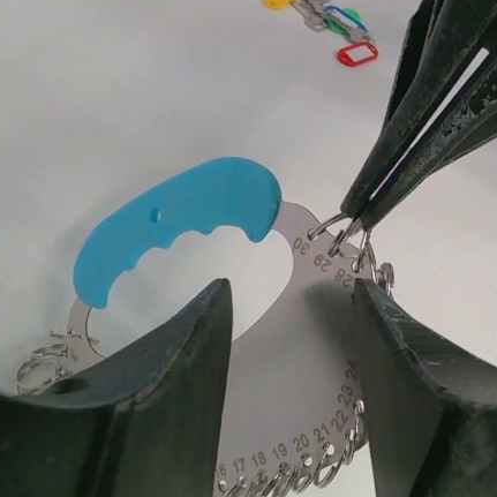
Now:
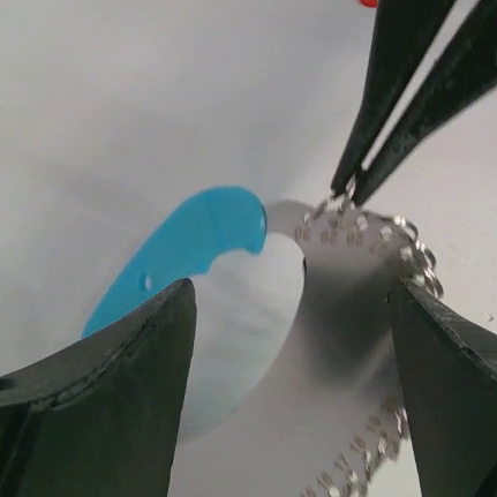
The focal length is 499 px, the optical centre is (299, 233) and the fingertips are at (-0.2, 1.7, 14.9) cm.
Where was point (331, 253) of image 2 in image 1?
[319, 278]
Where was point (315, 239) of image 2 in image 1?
[310, 257]
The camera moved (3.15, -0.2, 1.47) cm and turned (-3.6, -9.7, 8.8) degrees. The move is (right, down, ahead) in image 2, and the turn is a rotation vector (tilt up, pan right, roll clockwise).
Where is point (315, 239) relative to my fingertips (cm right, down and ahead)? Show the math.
Same point in image 1: (310, 257)
Lens distortion: small
With the camera's turn undone = (310, 257) rotated by (3.6, 9.7, -8.8) degrees = (397, 217)
Disparity in x = 397 − 315 = 82 px
Pixels from centre = 397 − 299 = 98 px
Depth = (focal length × move right − pixels from centre × move ahead) / disparity = (499 × 3.15 − 98 × 1.47) / 82 = (1571.85 − 144.06) / 82 = 1427.79 / 82 = 17.4 cm
Right of the camera = (x − centre x) × depth / focal length = (315 − 299) × 17.4 / 499 = 0.6 cm
Down from the camera = (y − centre y) × depth / focal length = (239 − 233) × 17.4 / 499 = 0.2 cm
Offset = (right, down, depth) − fingertips = (0.6, 0.2, 17.4) − (-0.2, 1.7, 14.9) = (0.8, -1.5, 2.5) cm
Would the fingertips close on that exact spot? no
